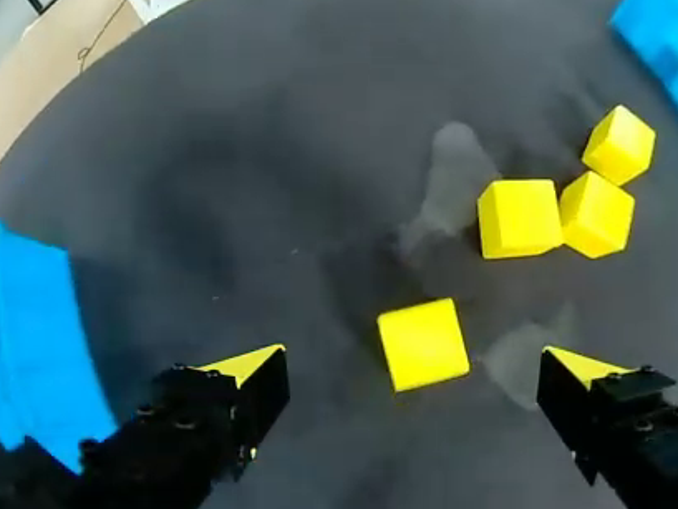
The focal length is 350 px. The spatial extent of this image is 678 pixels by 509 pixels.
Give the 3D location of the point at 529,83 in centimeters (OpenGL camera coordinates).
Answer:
(11.5, 10.7, -17.4)

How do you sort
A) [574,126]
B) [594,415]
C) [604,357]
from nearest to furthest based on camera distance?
1. [594,415]
2. [604,357]
3. [574,126]

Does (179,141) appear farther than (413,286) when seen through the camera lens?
Yes

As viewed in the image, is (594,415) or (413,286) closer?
(594,415)

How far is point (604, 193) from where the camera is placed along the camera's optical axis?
0.13 meters

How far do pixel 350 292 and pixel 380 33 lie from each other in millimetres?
161

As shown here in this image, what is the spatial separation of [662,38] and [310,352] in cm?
31.9

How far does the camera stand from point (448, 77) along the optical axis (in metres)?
0.18

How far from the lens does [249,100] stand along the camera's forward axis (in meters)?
0.19

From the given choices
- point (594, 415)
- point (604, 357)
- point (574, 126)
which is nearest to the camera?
point (594, 415)

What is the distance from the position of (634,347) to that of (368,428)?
0.15m

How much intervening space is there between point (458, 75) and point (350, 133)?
0.08 meters

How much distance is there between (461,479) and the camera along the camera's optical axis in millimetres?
143

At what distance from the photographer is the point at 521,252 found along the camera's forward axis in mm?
143

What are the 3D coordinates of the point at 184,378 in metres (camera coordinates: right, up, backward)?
(-0.044, -0.035, -0.087)

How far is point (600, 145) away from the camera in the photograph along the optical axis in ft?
0.46

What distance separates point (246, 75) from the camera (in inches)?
7.69

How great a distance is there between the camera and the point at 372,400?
0.16 meters

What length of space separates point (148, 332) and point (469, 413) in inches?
6.88

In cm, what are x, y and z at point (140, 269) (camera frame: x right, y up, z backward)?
(-11.8, -1.1, -18.1)

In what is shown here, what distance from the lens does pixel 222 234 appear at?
0.18 meters

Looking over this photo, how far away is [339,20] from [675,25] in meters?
0.25
